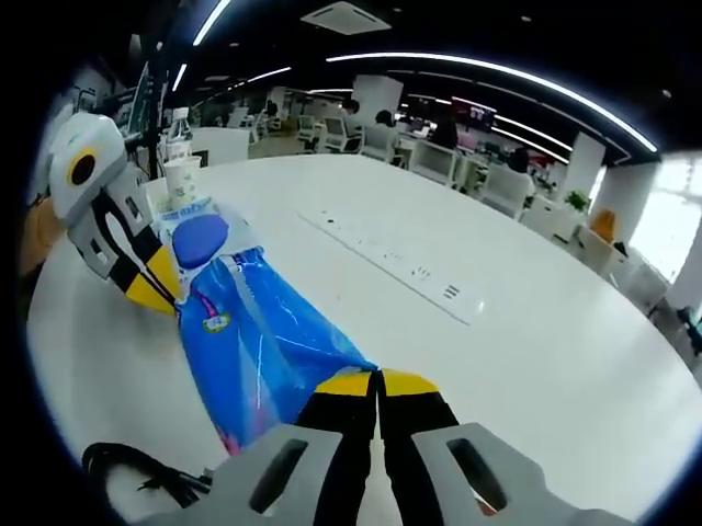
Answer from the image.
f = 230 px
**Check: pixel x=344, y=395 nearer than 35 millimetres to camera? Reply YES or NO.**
NO

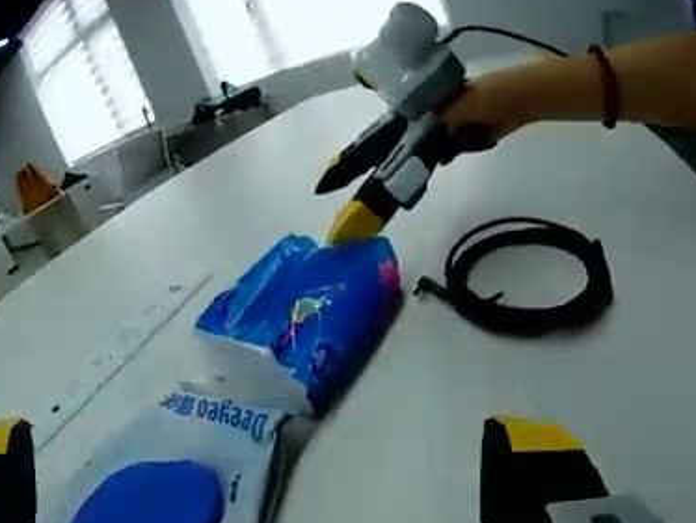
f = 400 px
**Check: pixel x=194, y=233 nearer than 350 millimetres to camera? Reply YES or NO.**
NO

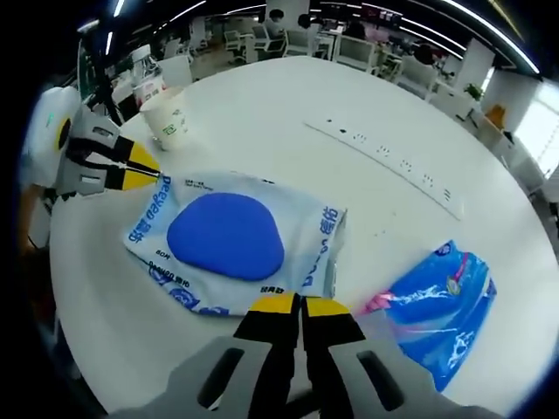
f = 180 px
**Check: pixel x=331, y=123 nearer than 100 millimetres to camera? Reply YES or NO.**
NO

